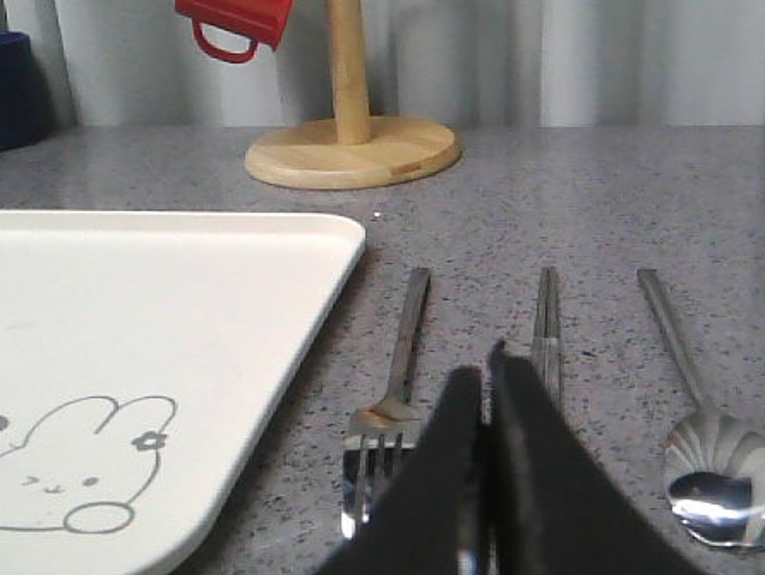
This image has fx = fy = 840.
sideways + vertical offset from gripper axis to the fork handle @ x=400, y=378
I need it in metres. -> 0.033 metres to the left / 0.108 metres down.
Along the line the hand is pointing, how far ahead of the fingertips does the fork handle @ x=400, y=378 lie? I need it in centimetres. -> Around 18.0 centimetres.
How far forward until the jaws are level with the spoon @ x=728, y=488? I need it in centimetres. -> Around 10.9 centimetres.
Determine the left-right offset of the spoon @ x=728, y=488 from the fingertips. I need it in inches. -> 2.8 inches to the right.
